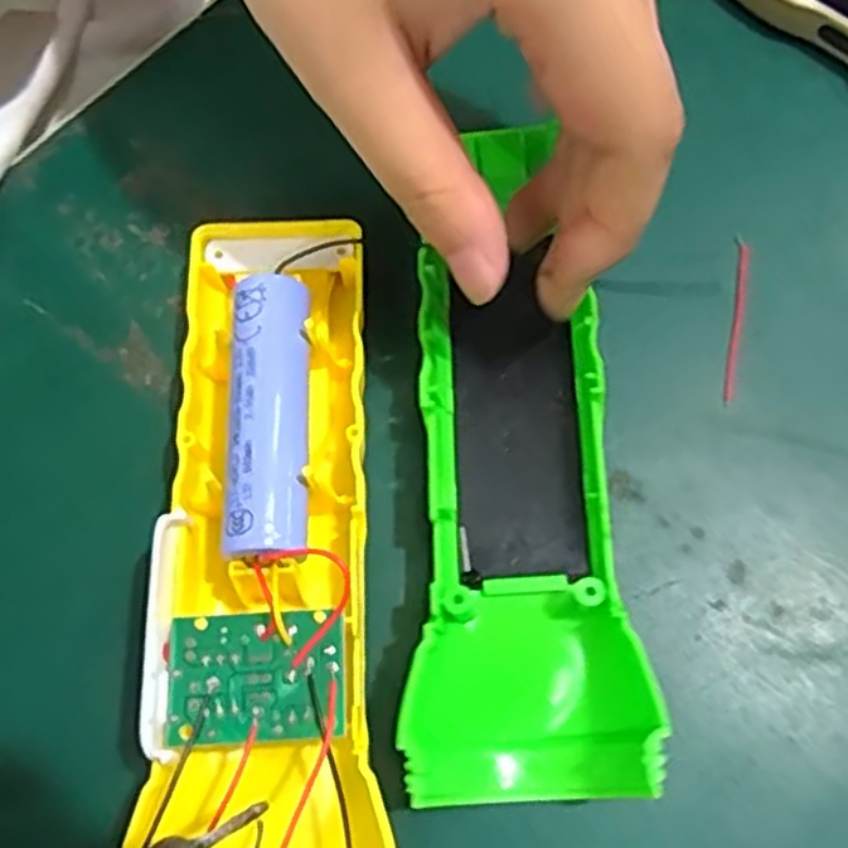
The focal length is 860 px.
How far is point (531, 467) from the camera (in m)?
0.192
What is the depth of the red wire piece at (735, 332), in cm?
22.8
